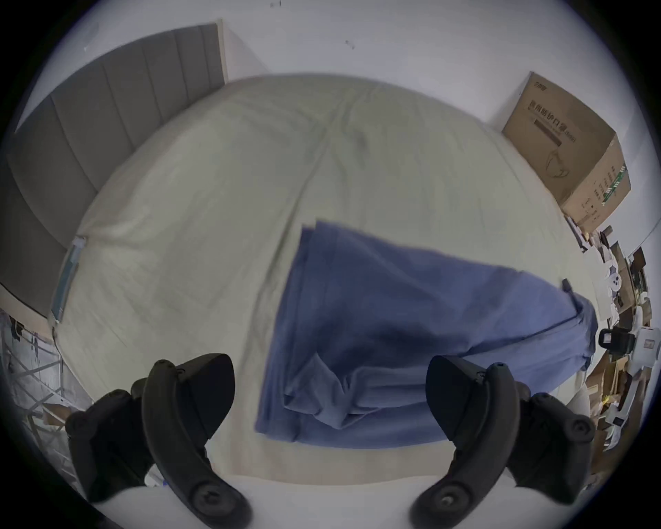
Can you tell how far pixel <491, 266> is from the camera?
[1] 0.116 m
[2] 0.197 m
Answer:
2
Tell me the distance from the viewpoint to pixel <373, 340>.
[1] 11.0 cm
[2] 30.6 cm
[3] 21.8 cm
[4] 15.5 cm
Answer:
4
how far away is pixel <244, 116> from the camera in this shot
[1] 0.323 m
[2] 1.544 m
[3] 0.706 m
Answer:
1
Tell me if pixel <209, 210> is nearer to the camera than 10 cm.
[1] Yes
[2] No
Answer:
2
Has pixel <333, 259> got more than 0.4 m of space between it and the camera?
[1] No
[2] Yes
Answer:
1
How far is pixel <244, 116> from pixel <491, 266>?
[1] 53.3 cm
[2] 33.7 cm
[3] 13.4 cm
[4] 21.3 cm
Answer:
1
